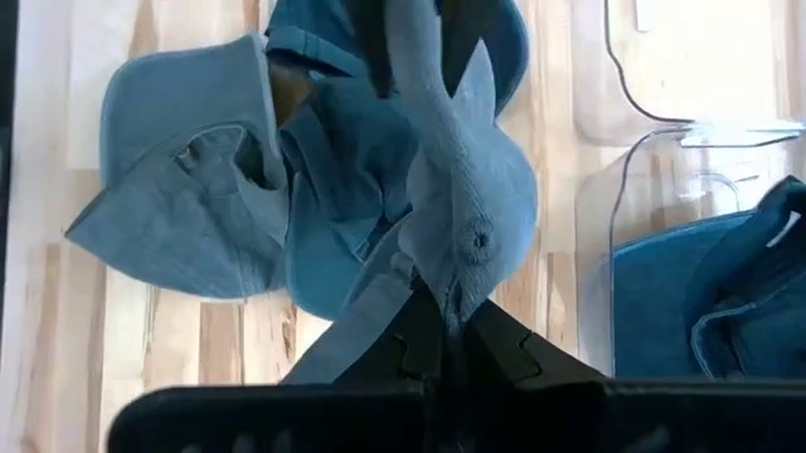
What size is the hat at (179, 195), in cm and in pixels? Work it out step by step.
True size: about 21.6 cm
Edge pixels: (172, 288), (191, 50)
Size in pixels = sqrt((191 - 172)^2 + (288 - 50)^2) = 239 px
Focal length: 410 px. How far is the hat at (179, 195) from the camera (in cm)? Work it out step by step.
Depth = focal length * true size / size in pixels = 410 * 21.6 / 239 = 37.1 cm
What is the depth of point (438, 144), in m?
0.102
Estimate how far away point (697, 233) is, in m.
0.300
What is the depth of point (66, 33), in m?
0.382
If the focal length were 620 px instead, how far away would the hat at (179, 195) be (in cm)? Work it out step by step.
Depth = focal length * true size / size in pixels = 620 * 21.6 / 239 = 56.0 cm
